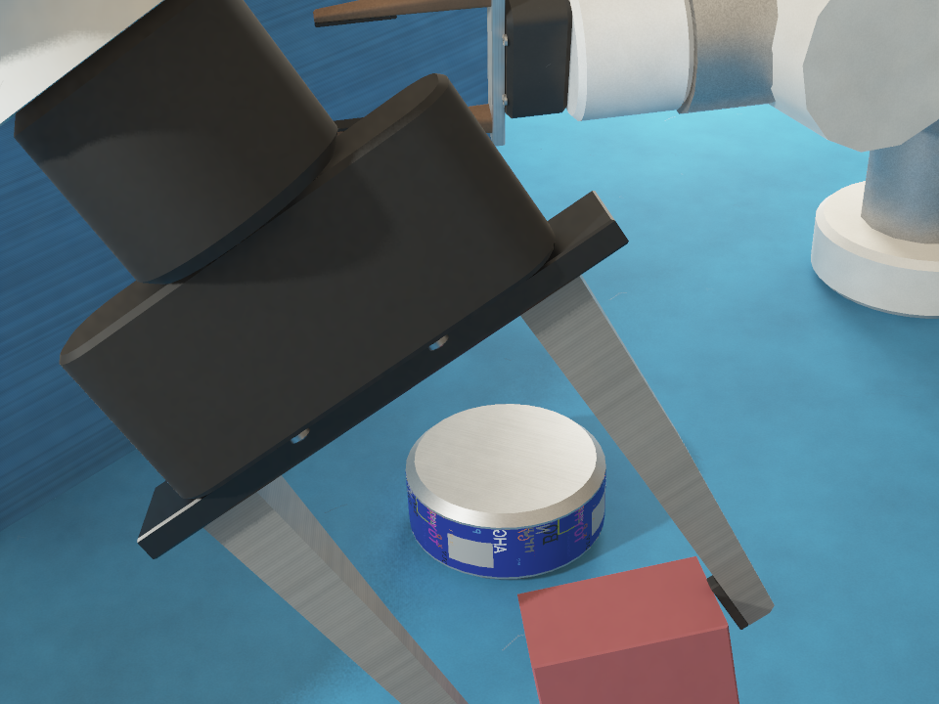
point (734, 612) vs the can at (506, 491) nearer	Point (734, 612).
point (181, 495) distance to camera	25.1 cm.
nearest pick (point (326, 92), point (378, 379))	Point (378, 379).
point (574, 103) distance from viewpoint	53.6 cm.
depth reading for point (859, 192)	72.5 cm.
